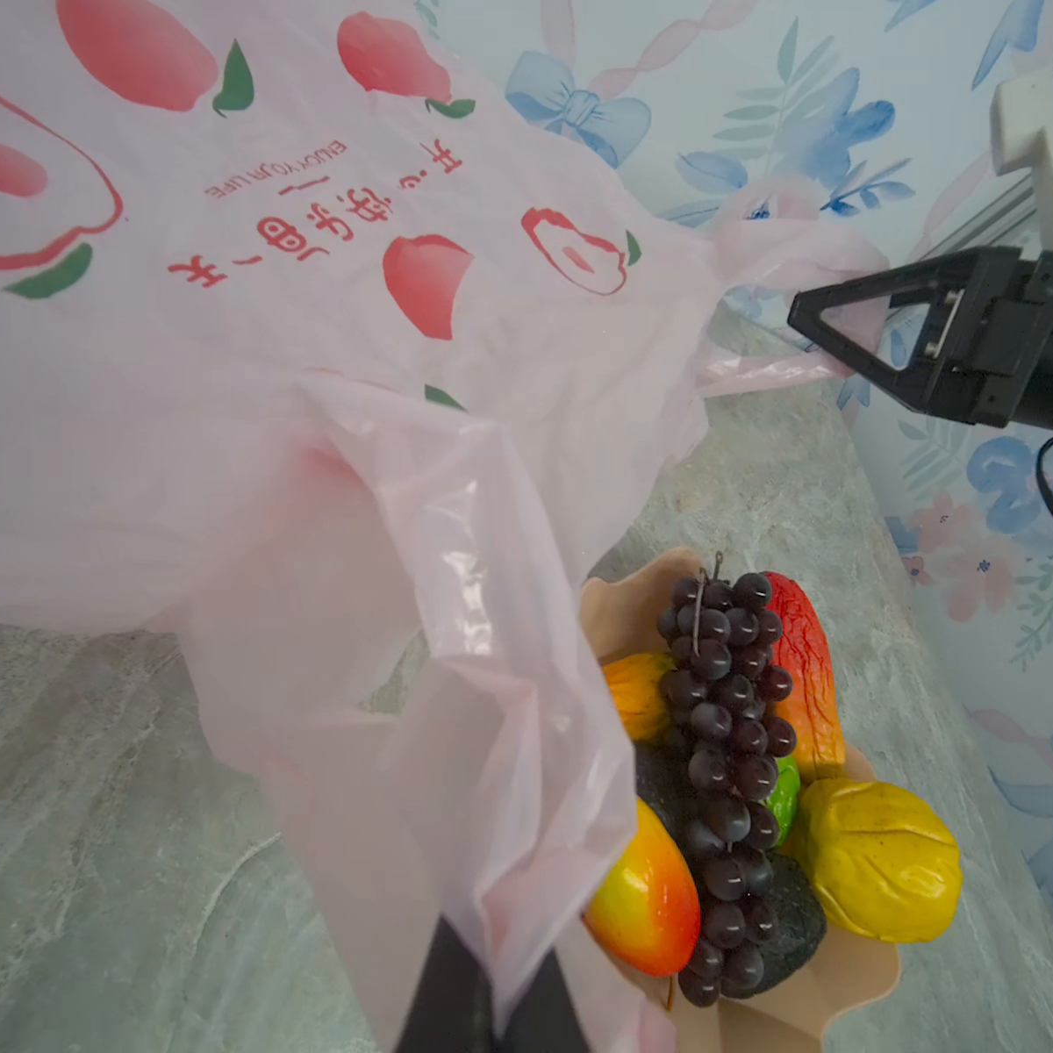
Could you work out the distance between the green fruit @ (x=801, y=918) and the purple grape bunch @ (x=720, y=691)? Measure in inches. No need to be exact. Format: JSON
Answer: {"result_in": 4}
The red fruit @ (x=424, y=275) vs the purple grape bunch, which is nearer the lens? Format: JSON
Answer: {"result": "red fruit"}
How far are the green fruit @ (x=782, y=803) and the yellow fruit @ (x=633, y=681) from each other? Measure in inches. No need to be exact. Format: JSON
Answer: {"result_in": 4}
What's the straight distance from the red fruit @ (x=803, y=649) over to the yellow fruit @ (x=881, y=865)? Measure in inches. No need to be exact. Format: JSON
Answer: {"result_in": 4}
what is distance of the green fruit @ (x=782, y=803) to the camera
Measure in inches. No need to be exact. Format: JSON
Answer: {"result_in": 13}
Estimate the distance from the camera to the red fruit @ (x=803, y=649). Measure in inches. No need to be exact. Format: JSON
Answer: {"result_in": 14}
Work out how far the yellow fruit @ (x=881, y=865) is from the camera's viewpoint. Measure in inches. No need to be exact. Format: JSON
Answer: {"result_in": 12}
